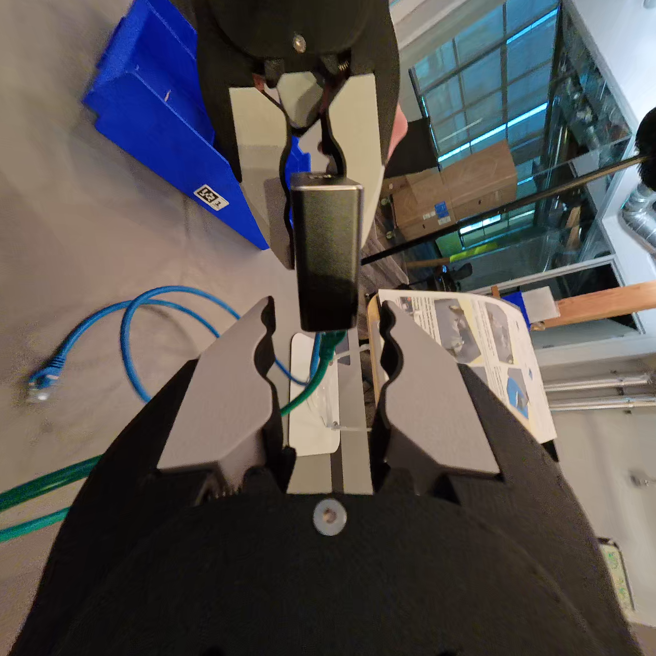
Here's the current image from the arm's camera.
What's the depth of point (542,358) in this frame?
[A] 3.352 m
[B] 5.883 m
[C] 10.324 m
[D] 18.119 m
[A] 3.352 m
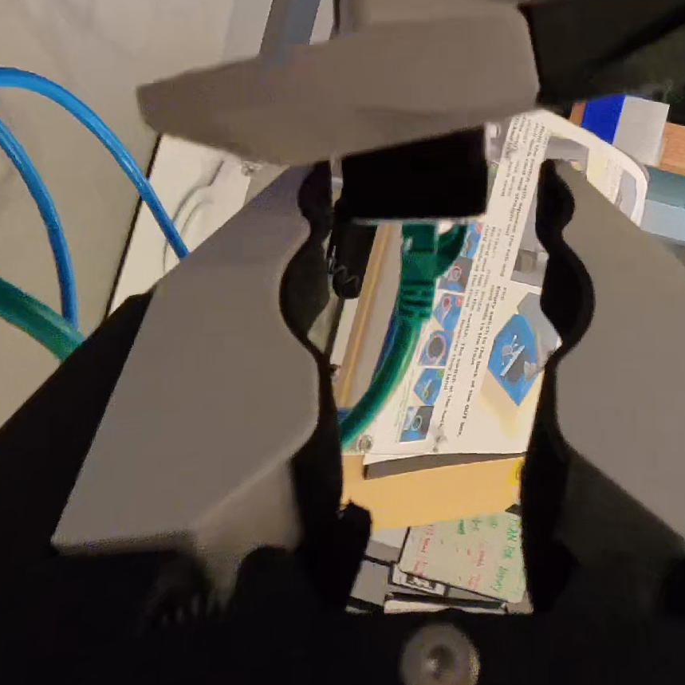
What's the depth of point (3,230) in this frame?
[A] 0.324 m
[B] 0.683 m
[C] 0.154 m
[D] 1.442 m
[A] 0.324 m
